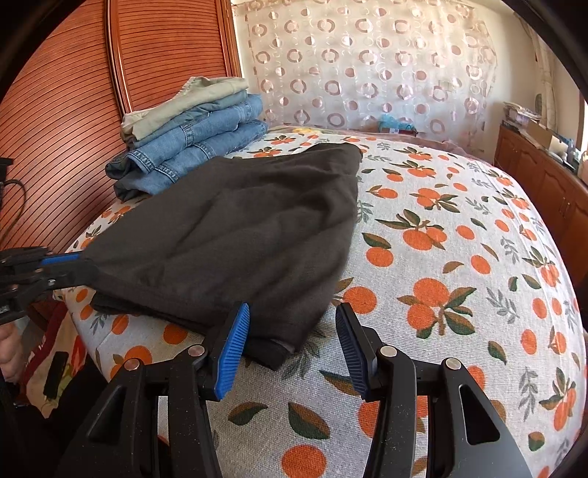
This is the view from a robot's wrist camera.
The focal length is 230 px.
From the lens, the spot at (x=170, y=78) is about 68 cm away.
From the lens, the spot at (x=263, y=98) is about 185 cm away.
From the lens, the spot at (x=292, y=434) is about 9 cm away.
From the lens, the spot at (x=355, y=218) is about 19 cm away.
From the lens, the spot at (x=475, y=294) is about 13 cm away.
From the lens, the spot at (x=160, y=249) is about 16 cm away.
